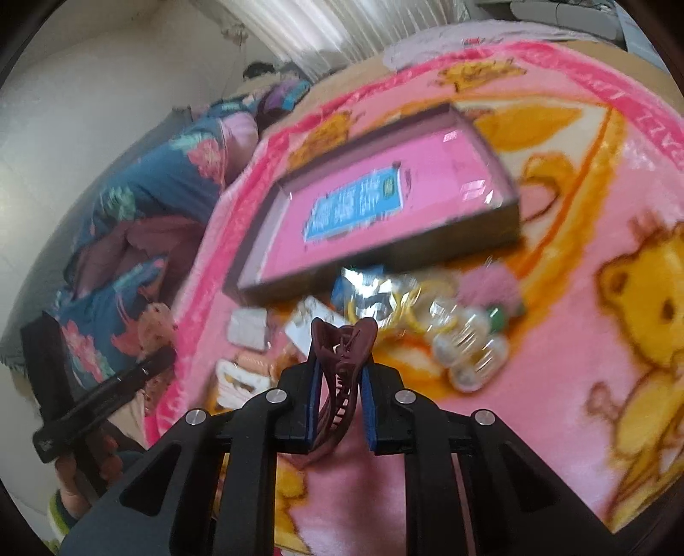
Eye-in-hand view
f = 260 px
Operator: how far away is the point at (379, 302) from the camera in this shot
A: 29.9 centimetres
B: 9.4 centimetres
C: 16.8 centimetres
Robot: C: 16.8 centimetres
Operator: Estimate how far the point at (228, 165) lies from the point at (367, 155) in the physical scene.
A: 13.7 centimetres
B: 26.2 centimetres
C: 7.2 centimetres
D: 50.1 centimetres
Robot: D: 50.1 centimetres
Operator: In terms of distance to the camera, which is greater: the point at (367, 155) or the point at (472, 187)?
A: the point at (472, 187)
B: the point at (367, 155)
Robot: B: the point at (367, 155)
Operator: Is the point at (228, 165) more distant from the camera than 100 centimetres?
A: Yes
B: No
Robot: B: No
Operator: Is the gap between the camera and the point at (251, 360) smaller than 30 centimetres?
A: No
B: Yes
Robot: B: Yes
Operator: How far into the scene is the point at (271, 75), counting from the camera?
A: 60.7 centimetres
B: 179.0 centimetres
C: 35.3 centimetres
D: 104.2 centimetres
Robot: B: 179.0 centimetres
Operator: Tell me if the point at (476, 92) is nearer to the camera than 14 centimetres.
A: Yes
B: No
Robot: B: No
